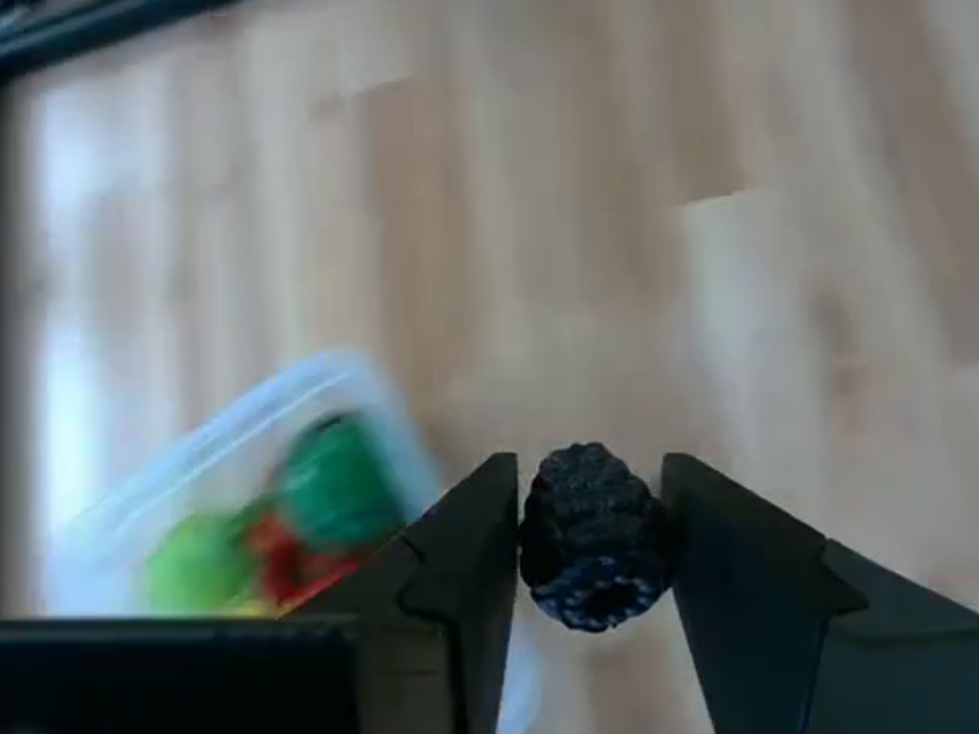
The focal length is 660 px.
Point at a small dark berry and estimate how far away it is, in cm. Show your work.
Position in the image: (594, 539)
Opposite edges: (530, 484), (651, 605)
Size in pixels = sqrt((651 - 530)**2 + (605 - 484)**2) = 171 px
Actual size ~ 2.5 cm
Distance from the camera = focal length * actual size / size in pixels = 660 * 2.5 / 171 = 9.6 cm
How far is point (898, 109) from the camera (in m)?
0.300
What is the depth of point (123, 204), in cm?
39.2
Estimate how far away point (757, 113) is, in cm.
31.4
